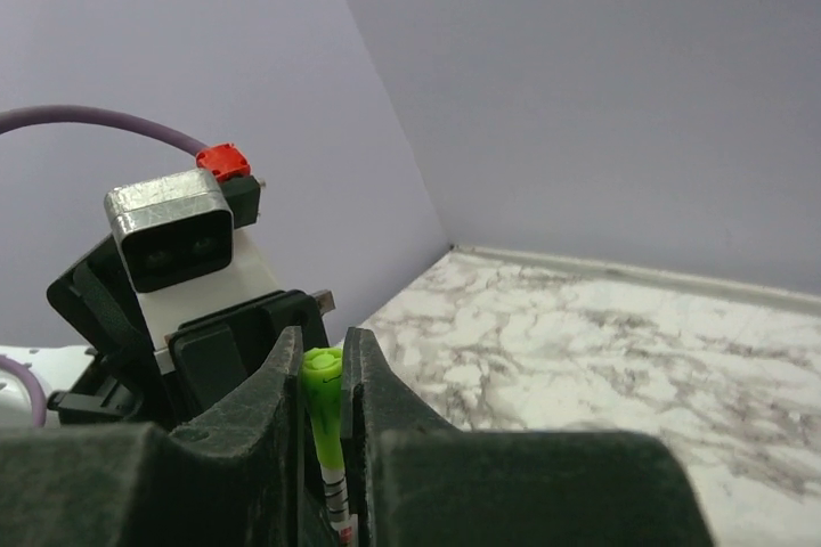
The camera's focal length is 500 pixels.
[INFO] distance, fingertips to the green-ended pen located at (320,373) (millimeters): 24
